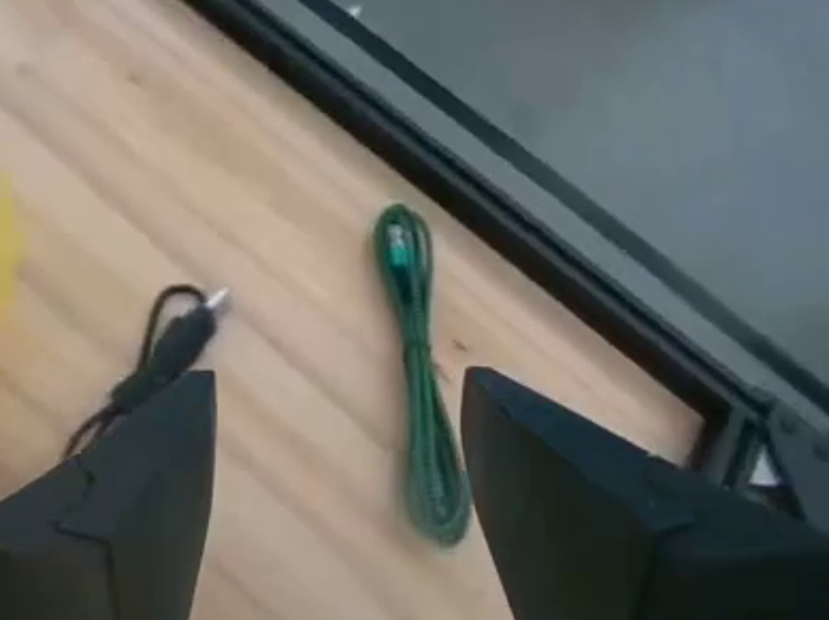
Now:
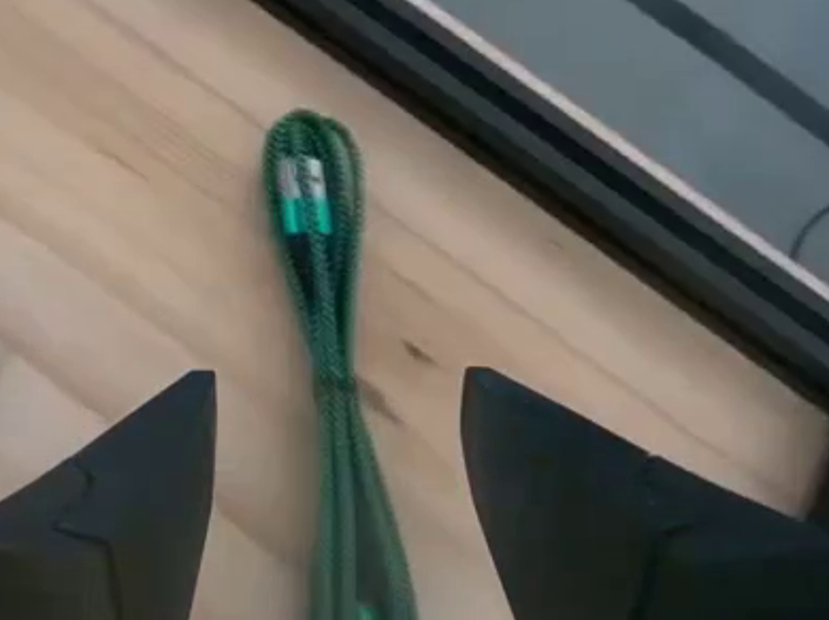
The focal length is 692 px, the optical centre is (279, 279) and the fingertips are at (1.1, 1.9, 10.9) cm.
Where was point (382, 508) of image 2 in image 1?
[448, 419]
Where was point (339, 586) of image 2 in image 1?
[426, 467]
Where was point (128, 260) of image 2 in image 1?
[297, 272]
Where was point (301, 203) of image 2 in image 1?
[402, 248]
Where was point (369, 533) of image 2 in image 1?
[442, 433]
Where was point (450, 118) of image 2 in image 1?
[473, 220]
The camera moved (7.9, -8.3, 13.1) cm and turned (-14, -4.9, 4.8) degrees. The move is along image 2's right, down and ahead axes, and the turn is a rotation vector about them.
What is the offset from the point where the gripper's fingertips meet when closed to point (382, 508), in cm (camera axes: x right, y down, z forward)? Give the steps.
In image 1: (448, 419)
Lens distortion: small
Without the rotation = (448, 419) rotated by (14, 4.9, -4.8) degrees = (513, 232)
Parallax in y = 232 - 508 = -276 px
Pixels from centre = 232 - 279 = -47 px
Depth = (focal length * move down - pixels from centre * move ahead) / parallax = (692 * (-8.3) - (-47) * 13.1) / (-276) = (-5743.6 - (-615.7)) / (-276) = -5127.9 / (-276) = 18.6 cm
Right of the camera = (x - centre x) * depth / focal length = (382 - 279) * 18.6 / 692 = 2.8 cm
Down from the camera = (y - centre y) * depth / focal length = (508 - 279) * 18.6 / 692 = 6.2 cm
From the fingertips = (right, down, depth) - fingertips = (2.8, 6.2, 18.6) - (1.1, 1.9, 10.9) = (1.7, 4.3, 7.7) cm
Between the fingers? no
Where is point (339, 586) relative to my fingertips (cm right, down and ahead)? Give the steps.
In image 1: (426, 467)
Lens distortion: small
Without the rotation = (426, 467) rotated by (14, 4.9, -4.8) degrees = (491, 281)
Parallax in y = 281 - 586 = -305 px
Pixels from centre = 281 - 279 = 2 px
Depth = (focal length * move down - pixels from centre * move ahead) / parallax = (692 * (-8.3) - 2 * 13.1) / (-305) = (-5743.6 - 26.2) / (-305) = -5769.8 / (-305) = 18.9 cm
Right of the camera = (x - centre x) * depth / focal length = (339 - 279) * 18.9 / 692 = 1.6 cm
Down from the camera = (y - centre y) * depth / focal length = (586 - 279) * 18.9 / 692 = 8.4 cm
From the fingertips = (right, down, depth) - fingertips = (1.6, 8.4, 18.9) - (1.1, 1.9, 10.9) = (0.5, 6.5, 8.0) cm
Between the fingers? no
